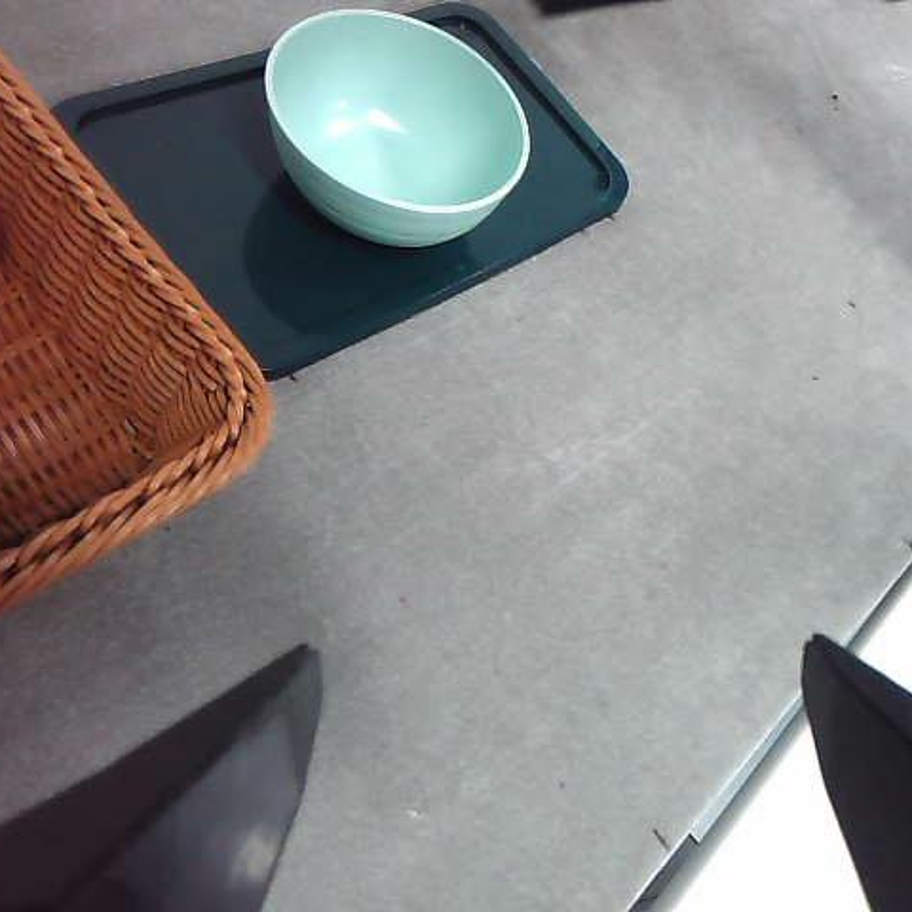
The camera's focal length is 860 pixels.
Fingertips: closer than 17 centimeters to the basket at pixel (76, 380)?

no

